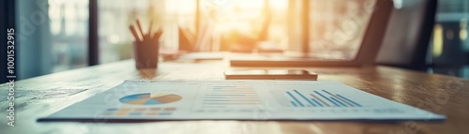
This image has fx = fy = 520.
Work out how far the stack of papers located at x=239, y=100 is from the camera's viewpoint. 38.6 cm.
